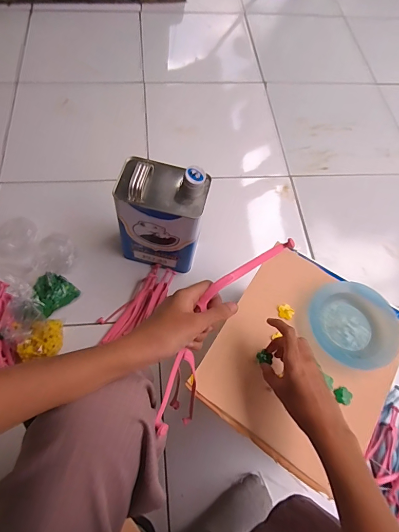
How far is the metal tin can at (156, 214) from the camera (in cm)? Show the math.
Opposite edges: (167, 163), (144, 263)
Actual size ≈ 21.6 cm
Apparent size = √((167 - 144)² + (263 - 163)²) = 103 px
Focal length ≈ 330 px
Depth = focal length × actual size / apparent size = 330 × 21.6 / 103 = 69.2 cm
